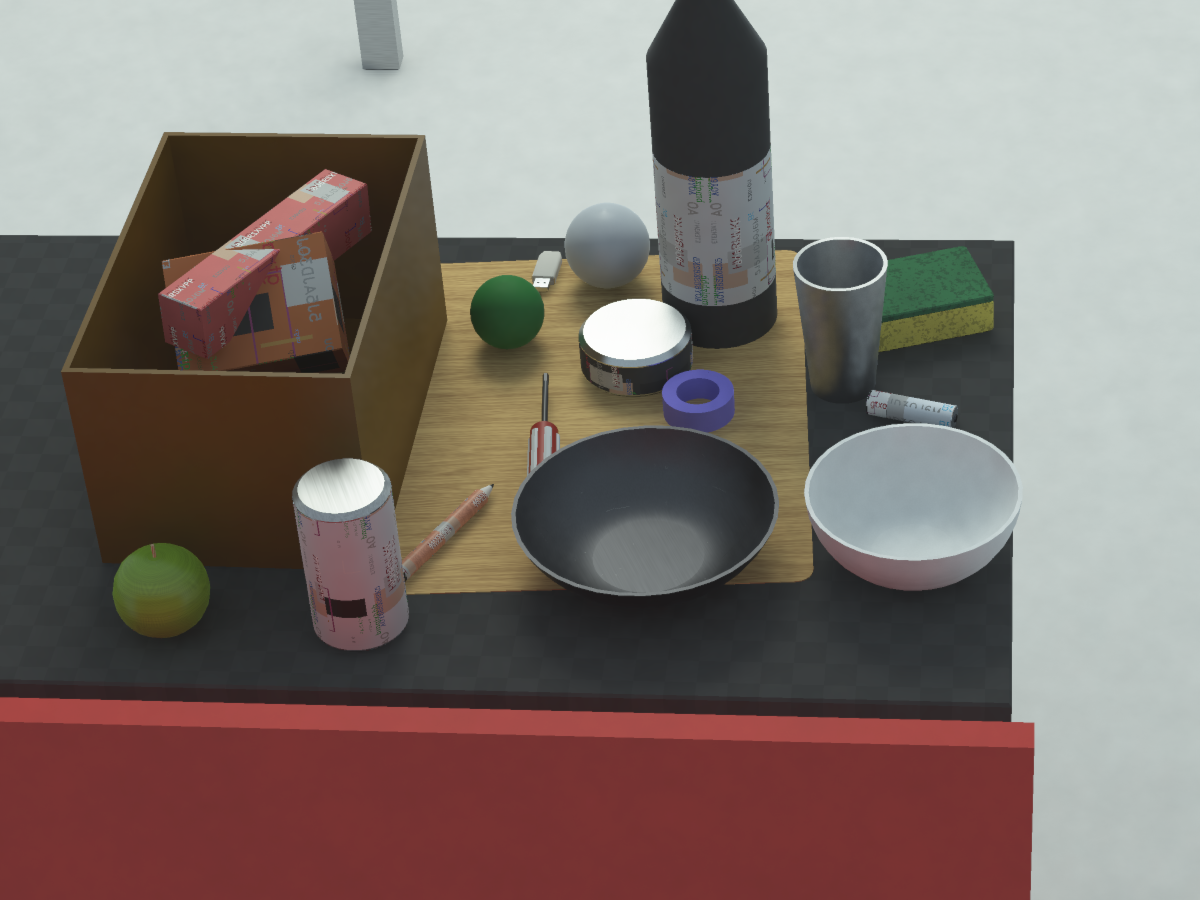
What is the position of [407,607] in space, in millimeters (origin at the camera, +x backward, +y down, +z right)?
(-2137, 108, -132)

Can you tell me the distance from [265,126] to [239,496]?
1701 mm

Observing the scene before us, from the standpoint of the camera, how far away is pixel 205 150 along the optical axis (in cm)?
234.5

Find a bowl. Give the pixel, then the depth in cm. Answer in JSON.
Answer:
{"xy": [913, 504], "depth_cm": 219.5}

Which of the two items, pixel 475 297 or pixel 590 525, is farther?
pixel 475 297

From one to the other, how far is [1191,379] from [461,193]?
0.898m

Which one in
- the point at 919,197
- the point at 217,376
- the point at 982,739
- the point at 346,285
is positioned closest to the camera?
the point at 982,739

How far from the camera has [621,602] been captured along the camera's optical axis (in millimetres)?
2091

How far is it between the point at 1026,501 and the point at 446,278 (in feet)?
2.930

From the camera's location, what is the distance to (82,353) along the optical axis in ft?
7.035

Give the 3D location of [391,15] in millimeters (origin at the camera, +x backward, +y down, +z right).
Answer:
(-3832, -534, -256)

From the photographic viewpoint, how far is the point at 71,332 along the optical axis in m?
2.445

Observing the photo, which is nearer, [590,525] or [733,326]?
[590,525]

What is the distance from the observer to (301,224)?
7.380ft

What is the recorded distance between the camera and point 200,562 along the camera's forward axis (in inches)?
84.37

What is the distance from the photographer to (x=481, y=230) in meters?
3.593

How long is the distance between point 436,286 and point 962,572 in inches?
19.98

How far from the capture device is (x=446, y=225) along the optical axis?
3.606 m
